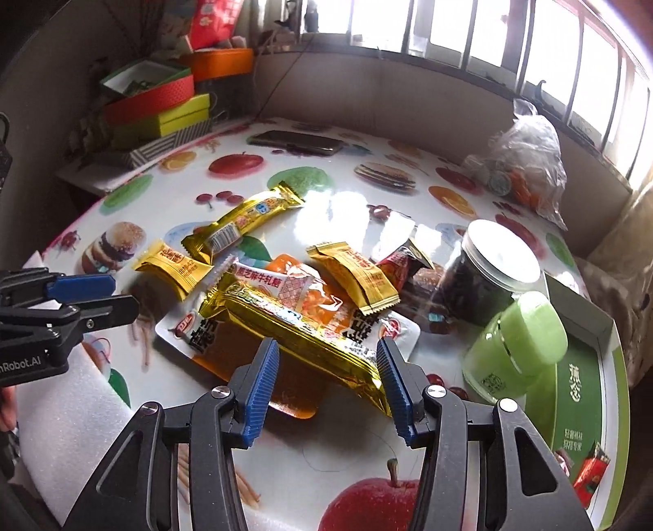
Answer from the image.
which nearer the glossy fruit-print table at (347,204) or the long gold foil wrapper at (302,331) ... The long gold foil wrapper
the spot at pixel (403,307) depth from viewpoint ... 7.2 inches
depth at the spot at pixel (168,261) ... 6.6 inches
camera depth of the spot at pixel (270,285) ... 6.2 inches
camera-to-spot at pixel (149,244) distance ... 8.1 inches
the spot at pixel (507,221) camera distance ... 12.2 inches
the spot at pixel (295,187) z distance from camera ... 11.5 inches
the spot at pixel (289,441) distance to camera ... 4.6 inches
